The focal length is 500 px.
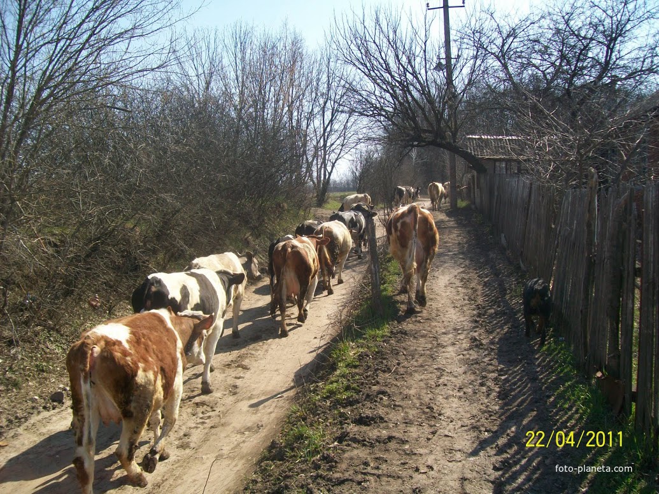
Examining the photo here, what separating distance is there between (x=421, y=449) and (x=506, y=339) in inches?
123

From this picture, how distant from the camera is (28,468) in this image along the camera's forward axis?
4.89m

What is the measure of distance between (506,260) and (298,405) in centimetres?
796

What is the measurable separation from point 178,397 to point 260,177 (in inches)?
462

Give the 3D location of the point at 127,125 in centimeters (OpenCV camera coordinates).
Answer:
(-387, -234, 959)

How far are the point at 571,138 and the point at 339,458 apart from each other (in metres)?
6.62

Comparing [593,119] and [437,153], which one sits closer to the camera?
[593,119]

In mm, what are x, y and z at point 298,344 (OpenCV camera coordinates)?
(-506, 1606, 8281)

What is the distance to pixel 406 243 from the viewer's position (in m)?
9.41

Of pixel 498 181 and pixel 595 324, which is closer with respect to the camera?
pixel 595 324

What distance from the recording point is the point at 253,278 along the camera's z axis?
36.5 feet

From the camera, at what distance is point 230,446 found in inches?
205

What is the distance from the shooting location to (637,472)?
3732 mm

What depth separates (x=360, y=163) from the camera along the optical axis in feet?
107

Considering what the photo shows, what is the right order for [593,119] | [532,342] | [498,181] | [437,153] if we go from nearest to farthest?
[532,342], [593,119], [498,181], [437,153]

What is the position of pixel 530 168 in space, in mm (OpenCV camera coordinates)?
(4276, -1676, 10672)

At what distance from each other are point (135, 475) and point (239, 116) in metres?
13.2

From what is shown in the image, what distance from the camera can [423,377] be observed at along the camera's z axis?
234 inches

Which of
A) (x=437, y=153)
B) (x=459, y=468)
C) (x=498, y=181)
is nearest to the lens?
(x=459, y=468)

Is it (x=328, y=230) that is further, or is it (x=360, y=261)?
(x=360, y=261)

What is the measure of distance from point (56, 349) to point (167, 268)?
13.0ft

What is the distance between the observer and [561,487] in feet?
12.4

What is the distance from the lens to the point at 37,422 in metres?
5.77
